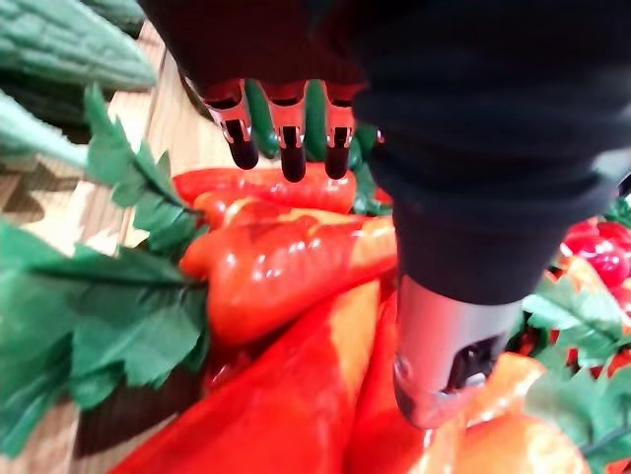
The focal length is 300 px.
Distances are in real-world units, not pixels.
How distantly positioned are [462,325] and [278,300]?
0.07m

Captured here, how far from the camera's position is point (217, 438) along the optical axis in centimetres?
8.6

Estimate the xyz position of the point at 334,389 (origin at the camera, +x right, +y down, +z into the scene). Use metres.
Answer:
(0.003, 0.049, 0.101)

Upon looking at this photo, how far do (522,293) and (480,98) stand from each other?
42 mm

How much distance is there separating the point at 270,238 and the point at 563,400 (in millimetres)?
133

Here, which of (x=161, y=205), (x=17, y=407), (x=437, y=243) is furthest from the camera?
(x=161, y=205)

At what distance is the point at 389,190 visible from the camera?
0.06 metres

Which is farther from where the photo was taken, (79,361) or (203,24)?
(79,361)

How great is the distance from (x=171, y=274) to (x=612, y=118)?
134 millimetres

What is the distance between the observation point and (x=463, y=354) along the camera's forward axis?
7.1cm

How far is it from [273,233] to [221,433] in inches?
2.97

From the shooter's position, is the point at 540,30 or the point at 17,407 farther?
the point at 17,407

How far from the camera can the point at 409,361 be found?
80mm

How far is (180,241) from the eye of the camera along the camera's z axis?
146mm

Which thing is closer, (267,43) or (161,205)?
(267,43)

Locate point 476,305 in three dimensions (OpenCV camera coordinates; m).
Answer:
(0.032, 0.013, 0.064)

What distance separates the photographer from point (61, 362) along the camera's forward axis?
0.10 meters

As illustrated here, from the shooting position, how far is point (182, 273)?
125 mm

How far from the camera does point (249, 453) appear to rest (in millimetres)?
84

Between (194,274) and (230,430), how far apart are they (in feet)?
0.20

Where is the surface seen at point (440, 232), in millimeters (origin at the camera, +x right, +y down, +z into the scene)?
(22, -2, 58)

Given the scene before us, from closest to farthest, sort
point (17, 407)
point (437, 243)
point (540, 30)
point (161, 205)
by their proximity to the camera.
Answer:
point (540, 30), point (437, 243), point (17, 407), point (161, 205)

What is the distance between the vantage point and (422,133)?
0.05 m
